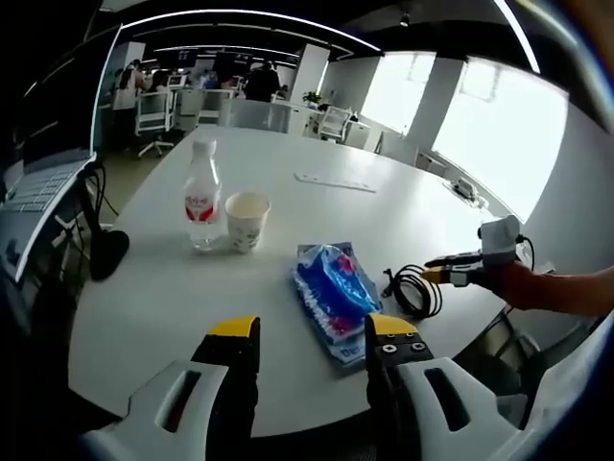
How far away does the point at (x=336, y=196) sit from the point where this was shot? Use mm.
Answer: ~574 millimetres.
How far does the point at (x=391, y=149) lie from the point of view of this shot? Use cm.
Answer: ~154.7 centimetres.
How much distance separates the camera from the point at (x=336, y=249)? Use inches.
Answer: ~13.1 inches.
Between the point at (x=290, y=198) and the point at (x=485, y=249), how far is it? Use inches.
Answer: ~17.0 inches.
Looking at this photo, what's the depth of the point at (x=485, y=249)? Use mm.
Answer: ~223 millimetres.
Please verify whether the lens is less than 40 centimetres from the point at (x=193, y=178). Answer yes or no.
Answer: Yes.
